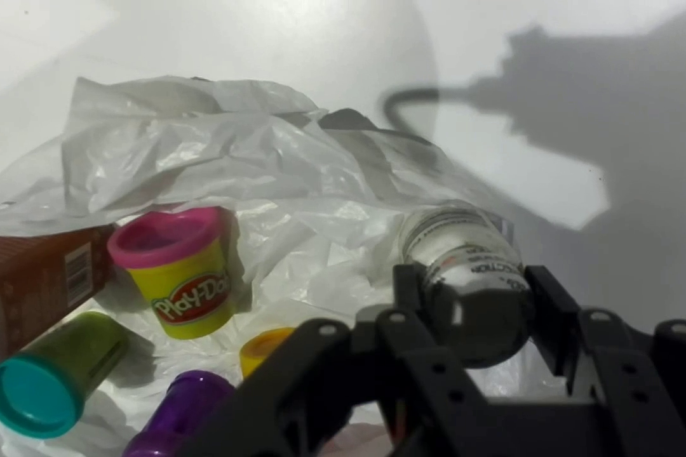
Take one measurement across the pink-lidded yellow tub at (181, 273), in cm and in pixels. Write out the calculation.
Real size ~ 6.3 cm
Edge pixels: (165, 212), (178, 339)
Size in the image = sqrt((178 - 165)**2 + (339 - 212)**2) = 128 px
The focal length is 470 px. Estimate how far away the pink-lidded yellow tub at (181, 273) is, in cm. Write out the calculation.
Depth = focal length * real size / size in the image = 470 * 6.3 / 128 = 23.1 cm
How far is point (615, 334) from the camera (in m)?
0.12
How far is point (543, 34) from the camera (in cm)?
19.7
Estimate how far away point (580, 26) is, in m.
0.19
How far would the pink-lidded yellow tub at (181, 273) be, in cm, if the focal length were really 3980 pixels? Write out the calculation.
Depth = focal length * real size / size in the image = 3980 * 6.3 / 128 = 195.9 cm
